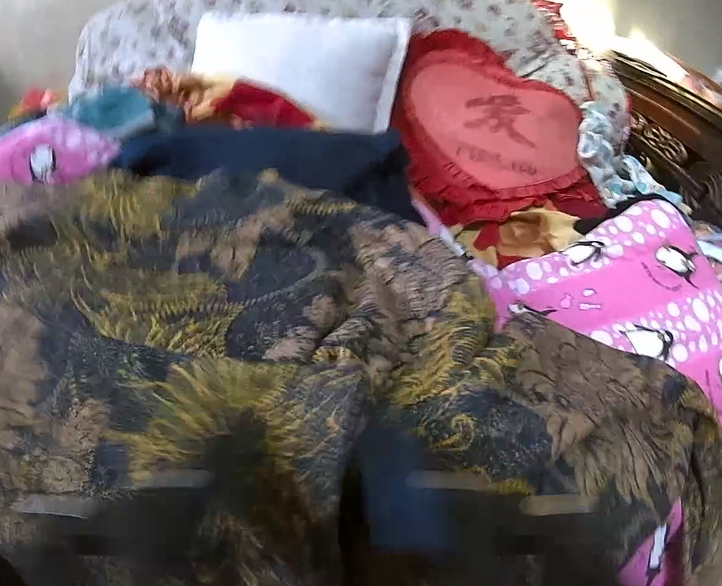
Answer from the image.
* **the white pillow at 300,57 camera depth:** 20.8 inches
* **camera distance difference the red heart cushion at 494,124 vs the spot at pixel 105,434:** 17.3 inches
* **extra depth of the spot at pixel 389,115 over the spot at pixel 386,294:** 17.0 inches
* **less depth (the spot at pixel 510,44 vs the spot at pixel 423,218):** the spot at pixel 423,218
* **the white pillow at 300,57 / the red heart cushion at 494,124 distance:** 13.2 inches
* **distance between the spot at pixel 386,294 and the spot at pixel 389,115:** 21.0 inches
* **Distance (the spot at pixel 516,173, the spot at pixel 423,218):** 11.2 inches
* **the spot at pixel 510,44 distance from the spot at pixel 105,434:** 33.7 inches
